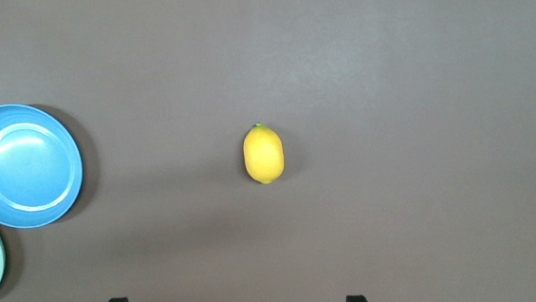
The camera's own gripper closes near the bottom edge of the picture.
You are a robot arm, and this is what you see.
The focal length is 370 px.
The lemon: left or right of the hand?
right
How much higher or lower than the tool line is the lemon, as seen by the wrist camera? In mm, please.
up by 35 mm
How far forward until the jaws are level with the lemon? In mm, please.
387 mm
